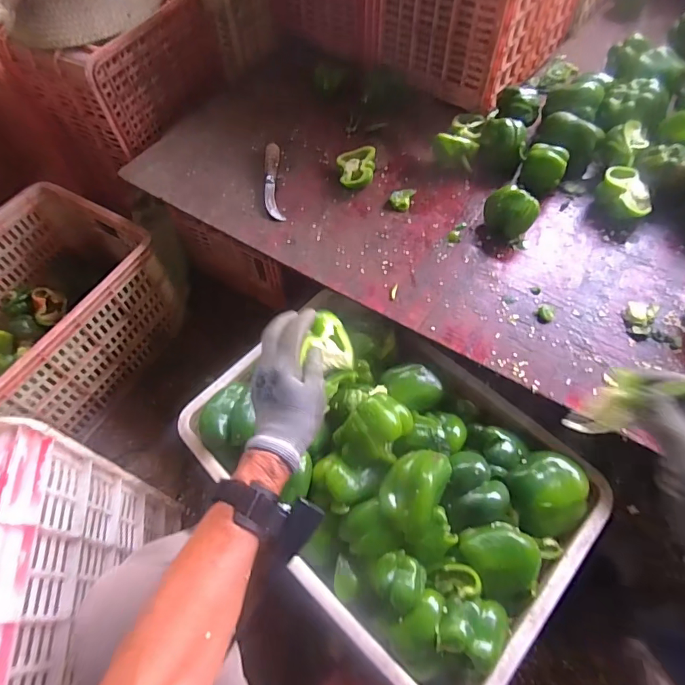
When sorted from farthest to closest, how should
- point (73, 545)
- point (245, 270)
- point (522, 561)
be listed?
point (245, 270) > point (522, 561) > point (73, 545)

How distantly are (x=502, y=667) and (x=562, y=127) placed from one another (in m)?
0.82

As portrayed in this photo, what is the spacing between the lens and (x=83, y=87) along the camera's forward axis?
88.6cm

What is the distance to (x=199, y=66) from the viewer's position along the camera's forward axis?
3.515 feet

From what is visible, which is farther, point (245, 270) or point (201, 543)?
point (245, 270)

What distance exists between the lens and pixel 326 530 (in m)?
0.58

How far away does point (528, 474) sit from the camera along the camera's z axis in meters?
0.58

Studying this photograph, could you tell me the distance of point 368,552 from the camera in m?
0.56

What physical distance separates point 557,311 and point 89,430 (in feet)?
3.18

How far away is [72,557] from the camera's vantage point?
48.4cm

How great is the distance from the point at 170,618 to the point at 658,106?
103.8 cm

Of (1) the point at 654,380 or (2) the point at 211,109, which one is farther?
(2) the point at 211,109

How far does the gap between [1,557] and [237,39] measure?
117.2 centimetres

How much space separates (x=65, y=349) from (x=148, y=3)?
2.582 ft

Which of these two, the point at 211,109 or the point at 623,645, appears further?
the point at 211,109

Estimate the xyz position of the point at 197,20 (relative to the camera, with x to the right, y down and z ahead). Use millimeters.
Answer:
(-351, -775, 1018)

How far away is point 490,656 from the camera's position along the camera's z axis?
1.662ft

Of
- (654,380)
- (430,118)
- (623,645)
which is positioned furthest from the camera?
(430,118)

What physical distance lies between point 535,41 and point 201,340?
0.96 meters

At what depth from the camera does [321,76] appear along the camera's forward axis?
0.93 m

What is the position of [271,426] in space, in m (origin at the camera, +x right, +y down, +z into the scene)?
(-0.066, 0.076, 0.405)

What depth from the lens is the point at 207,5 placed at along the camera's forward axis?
3.360 feet

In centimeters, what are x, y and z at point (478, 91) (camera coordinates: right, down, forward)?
(26.3, -48.9, 85.6)
